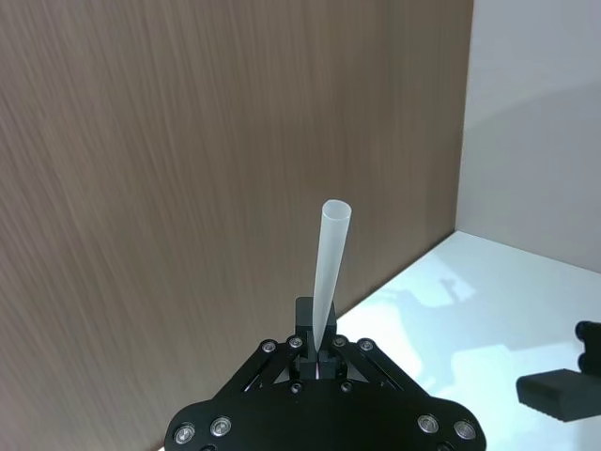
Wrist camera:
In this image, the depth of the point at [295, 31] is roughly 336 mm.
Between the point at [311, 303] and the point at [459, 114], the one that comes first in depth is the point at [311, 303].
The depth of the point at [100, 28] is 239 mm.
From the lens, the point at [349, 43] is about 384 mm away.
For the point at [270, 427] versus the point at [379, 300], closer to the camera is the point at [270, 427].
